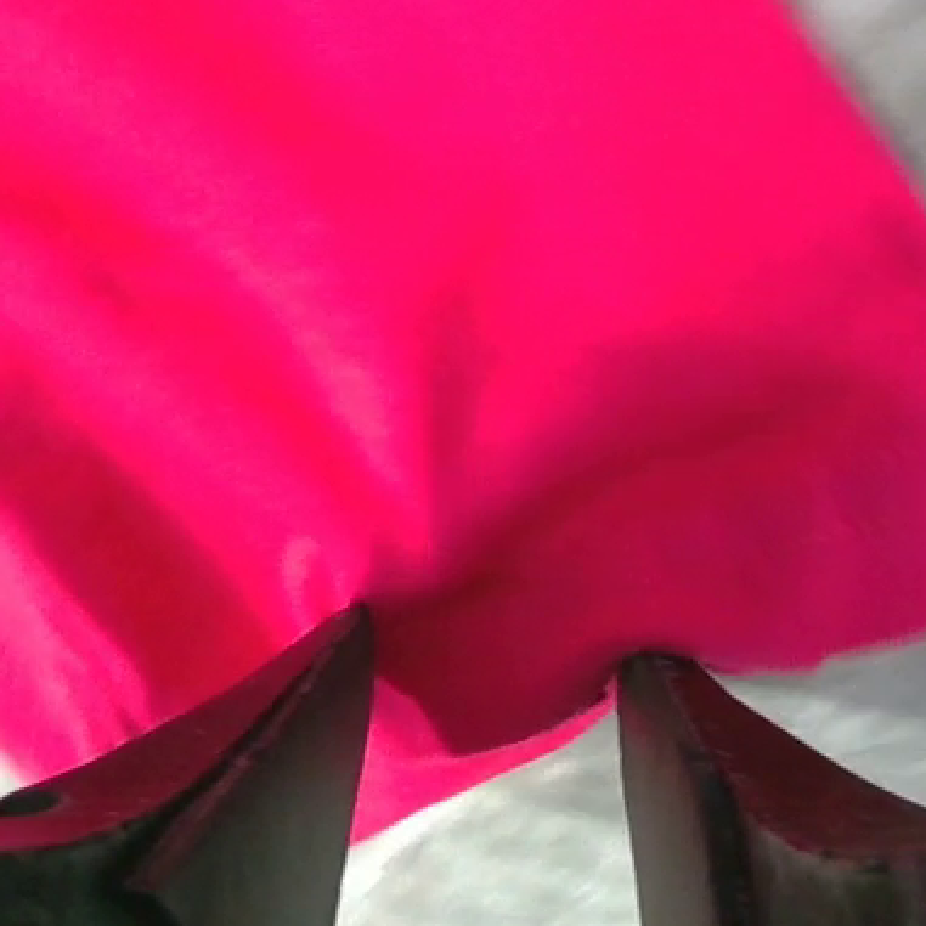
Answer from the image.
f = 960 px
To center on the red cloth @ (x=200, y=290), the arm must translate left.
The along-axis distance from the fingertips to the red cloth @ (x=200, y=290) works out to 3 cm.
